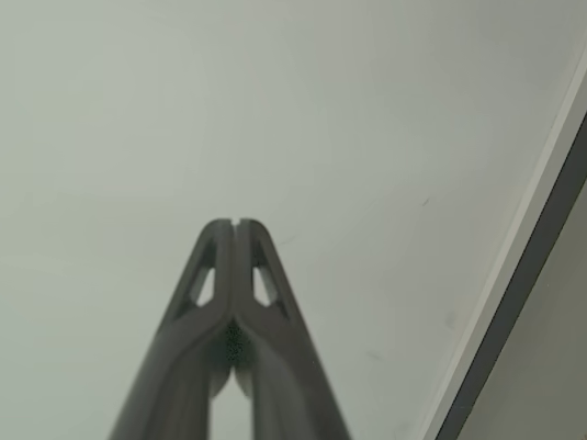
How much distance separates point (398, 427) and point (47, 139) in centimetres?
74.8

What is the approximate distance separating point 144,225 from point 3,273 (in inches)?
7.93

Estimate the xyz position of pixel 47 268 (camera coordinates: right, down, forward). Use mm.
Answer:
(-321, 63, 672)

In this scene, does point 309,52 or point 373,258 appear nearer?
point 309,52

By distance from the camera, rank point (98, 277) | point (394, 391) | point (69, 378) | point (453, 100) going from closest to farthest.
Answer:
point (453, 100) < point (98, 277) < point (69, 378) < point (394, 391)

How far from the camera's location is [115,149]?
0.60m

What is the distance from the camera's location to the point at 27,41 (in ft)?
1.69

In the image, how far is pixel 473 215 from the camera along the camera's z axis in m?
0.72

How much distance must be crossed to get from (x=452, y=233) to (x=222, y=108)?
1.163 feet

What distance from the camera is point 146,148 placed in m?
0.60

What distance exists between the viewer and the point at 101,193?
624 millimetres

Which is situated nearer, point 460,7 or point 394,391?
point 460,7

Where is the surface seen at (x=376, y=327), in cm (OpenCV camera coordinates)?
(12.1, 15.8, 81.4)

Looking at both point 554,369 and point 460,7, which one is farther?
point 554,369

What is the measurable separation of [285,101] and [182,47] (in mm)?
127

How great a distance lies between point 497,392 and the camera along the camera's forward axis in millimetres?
879

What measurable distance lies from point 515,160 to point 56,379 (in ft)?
2.33

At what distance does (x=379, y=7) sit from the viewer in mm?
553

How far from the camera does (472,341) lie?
2.776 feet

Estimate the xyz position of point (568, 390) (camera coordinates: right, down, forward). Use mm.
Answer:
(356, 221, 732)

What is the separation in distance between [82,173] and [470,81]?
1.498ft

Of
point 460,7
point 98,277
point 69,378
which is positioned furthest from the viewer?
point 69,378

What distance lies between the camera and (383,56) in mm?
584
